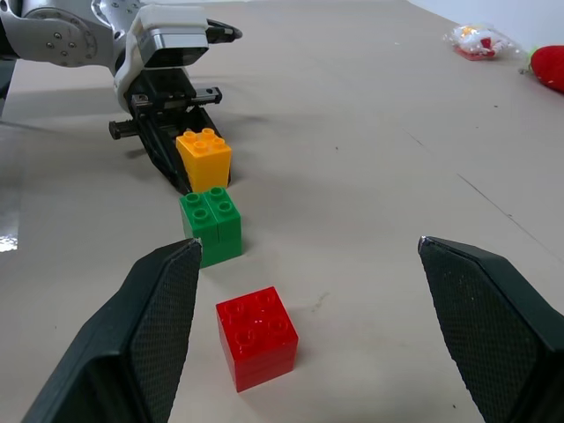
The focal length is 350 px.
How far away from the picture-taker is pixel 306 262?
226 millimetres

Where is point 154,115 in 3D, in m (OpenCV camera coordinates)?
(-0.096, -0.073, 0.270)

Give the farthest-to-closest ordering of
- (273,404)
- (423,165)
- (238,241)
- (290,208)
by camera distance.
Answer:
(423,165) → (290,208) → (238,241) → (273,404)

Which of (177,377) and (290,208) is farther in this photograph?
(290,208)

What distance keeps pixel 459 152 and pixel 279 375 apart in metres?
0.28

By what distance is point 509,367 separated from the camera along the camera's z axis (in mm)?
64

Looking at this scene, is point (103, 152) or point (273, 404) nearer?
point (273, 404)

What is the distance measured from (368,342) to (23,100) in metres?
0.40

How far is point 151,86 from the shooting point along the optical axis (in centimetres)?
26.3

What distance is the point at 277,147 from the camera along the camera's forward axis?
0.32m

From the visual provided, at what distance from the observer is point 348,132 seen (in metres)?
0.35

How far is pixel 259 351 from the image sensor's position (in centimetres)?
14.4

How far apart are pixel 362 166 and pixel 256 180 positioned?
98mm

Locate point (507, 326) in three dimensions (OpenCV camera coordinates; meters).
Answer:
(0.043, 0.022, 0.065)

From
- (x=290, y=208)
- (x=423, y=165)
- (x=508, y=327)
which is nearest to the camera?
(x=508, y=327)

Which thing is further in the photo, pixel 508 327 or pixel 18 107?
pixel 18 107

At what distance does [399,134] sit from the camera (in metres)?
0.36

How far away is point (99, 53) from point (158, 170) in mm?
113

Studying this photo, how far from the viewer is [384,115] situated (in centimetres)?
39.3

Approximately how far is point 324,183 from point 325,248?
0.231 feet

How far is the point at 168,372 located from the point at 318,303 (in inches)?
5.49

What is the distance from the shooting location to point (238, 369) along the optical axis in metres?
0.15

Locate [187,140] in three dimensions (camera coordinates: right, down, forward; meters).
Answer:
(-0.064, -0.050, 0.247)
